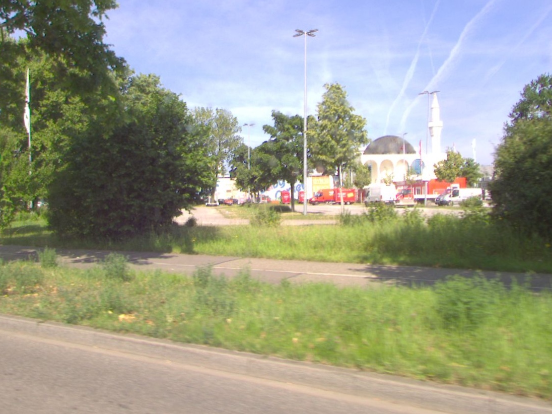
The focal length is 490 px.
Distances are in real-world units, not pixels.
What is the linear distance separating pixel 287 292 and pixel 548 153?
26.7 ft

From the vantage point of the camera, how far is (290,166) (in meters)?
36.8

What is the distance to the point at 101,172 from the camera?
51.5 feet

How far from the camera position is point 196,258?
44.1 ft

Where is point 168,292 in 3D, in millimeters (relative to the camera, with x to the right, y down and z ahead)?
(-1653, 1250, 7427)

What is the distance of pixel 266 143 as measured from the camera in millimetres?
39924

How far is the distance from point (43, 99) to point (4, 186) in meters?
34.9

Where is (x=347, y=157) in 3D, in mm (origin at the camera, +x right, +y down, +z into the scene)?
(3062, -2042, 21814)

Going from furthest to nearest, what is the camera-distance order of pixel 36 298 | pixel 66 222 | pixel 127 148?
pixel 66 222
pixel 127 148
pixel 36 298

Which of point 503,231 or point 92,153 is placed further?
point 92,153

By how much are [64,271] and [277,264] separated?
5017mm

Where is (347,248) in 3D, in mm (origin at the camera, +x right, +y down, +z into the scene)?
(1877, 1060, 13386)

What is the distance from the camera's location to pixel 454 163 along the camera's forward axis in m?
50.8

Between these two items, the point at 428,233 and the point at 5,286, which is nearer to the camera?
the point at 5,286

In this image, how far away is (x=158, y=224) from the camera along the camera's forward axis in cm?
1751

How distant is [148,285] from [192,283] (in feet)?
2.63

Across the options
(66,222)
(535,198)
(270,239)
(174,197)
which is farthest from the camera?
(66,222)

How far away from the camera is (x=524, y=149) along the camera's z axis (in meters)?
12.8

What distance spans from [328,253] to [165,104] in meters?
8.84

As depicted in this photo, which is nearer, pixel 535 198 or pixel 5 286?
pixel 5 286

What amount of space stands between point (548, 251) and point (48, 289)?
1060 centimetres

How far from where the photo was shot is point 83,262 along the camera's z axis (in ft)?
42.2

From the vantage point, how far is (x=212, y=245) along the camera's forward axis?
14.7m
